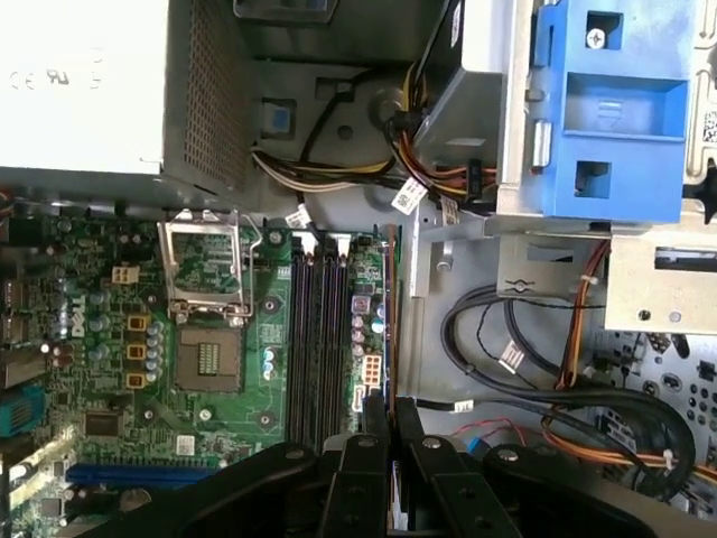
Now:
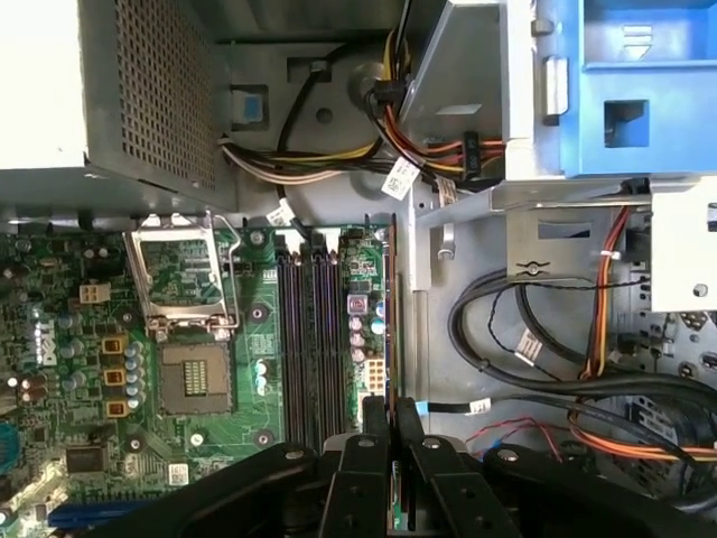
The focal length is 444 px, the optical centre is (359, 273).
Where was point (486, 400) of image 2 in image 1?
[470, 401]
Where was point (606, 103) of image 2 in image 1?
[579, 162]
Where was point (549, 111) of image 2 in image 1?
[535, 163]
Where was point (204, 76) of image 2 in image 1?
[243, 91]
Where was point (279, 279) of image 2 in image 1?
[292, 276]
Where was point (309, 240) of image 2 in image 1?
[323, 243]
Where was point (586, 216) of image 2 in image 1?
[570, 244]
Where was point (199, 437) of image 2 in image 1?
[207, 413]
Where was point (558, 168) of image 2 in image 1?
[538, 208]
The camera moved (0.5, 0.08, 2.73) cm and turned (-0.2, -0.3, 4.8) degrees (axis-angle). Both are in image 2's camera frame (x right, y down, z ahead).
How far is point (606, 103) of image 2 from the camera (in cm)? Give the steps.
In image 1: (579, 162)
Lens distortion: small
Without the rotation = (579, 162) rotated by (0.2, 0.3, -4.8) degrees = (572, 142)
Shift in y = 142 - 103 = 39 px
Pixels from centre = 142 - 273 = -131 px
Depth = (focal length * move down - pixels from centre * move ahead) / shift = (444 * 0.08 - (-131) * 2.73) / 39 = (35.52 - (-357.63)) / 39 = 393.15 / 39 = 10.1 cm
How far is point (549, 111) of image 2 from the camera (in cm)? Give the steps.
In image 1: (535, 163)
Lens distortion: small
Without the rotation = (535, 163) rotated by (0.2, 0.3, -4.8) degrees = (528, 147)
Shift in y = 147 - 111 = 36 px
Pixels from centre = 147 - 273 = -126 px
Depth = (focal length * move down - pixels from centre * move ahead) / shift = (444 * 0.08 - (-126) * 2.73) / 36 = (35.52 - (-343.98)) / 36 = 379.5 / 36 = 10.5 cm
